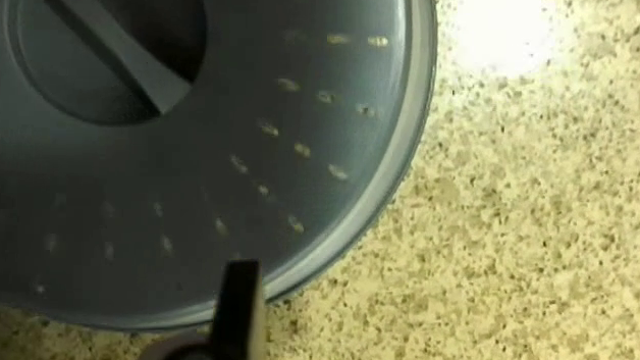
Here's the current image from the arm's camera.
what is distance of the spot at 375,195 to the camera
Answer in centimetres. Answer: Somewhere near 28.2 cm.
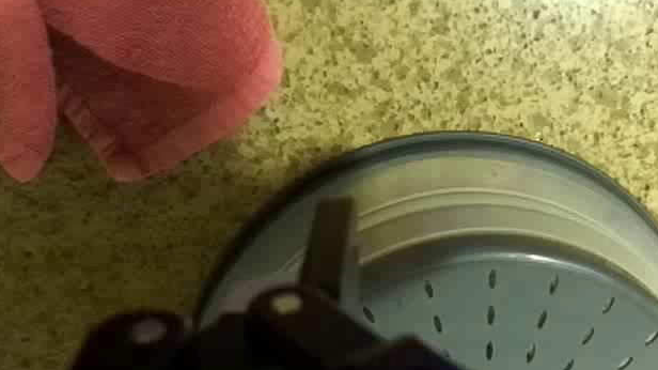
what is distance of the spot at 119,151 to the camera
Answer in centimetres. Answer: Somewhere near 35.4 cm.
